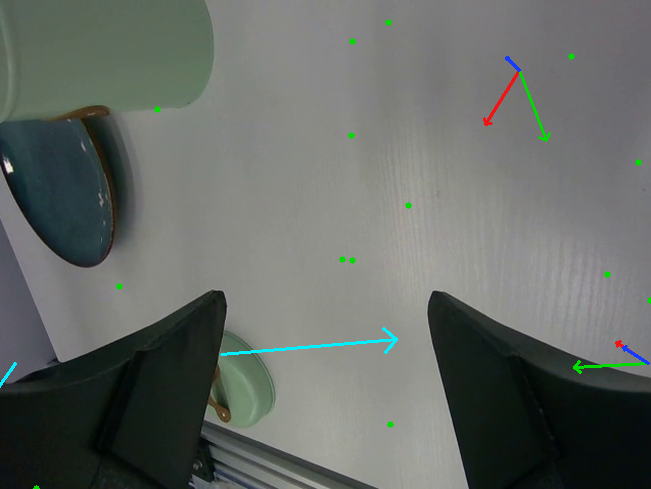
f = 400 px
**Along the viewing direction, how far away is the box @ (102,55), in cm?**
Approximately 23.5 cm.

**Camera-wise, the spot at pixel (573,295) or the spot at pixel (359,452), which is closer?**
The spot at pixel (573,295) is closer to the camera.

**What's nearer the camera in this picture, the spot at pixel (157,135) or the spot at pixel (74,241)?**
The spot at pixel (157,135) is closest.

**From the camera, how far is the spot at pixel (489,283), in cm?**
25.2 cm or so.

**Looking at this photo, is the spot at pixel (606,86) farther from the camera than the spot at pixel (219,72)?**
Nope.

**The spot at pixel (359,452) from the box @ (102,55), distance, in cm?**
Around 37.1 cm.

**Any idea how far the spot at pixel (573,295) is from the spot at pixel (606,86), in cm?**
About 11.2 cm, straight-line.

